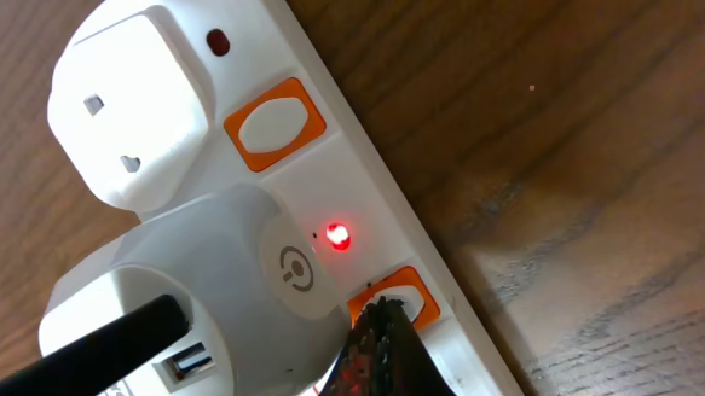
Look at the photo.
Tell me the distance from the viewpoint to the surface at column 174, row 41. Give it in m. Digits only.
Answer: 0.095
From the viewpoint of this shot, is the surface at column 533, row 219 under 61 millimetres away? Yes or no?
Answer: no
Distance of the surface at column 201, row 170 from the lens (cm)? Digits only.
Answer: 10.2
